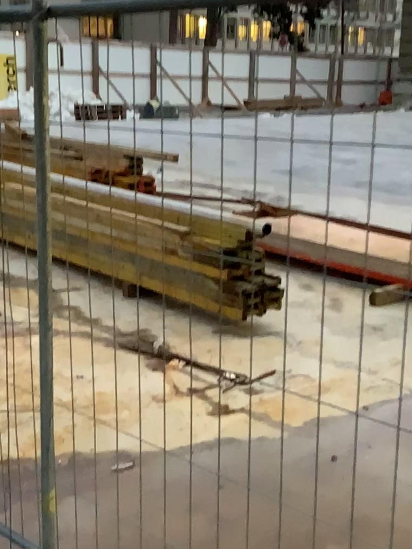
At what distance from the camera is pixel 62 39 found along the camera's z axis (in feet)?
7.81

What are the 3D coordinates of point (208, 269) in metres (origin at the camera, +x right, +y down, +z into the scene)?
(0.01, -0.01, 2.17)

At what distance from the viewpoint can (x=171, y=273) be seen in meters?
2.27

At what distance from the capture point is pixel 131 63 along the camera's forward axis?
2228 millimetres

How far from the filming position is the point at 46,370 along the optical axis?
103 inches

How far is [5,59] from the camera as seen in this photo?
8.61ft

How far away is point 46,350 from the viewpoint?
260 cm

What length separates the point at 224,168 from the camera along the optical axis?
2047 millimetres

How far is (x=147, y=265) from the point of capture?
2.32 metres

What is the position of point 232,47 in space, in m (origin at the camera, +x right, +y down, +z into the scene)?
(0.06, -0.52, 1.98)

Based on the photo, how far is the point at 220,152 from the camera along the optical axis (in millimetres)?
2049

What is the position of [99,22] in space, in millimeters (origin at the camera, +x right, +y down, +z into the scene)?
(-283, -663, 2296)
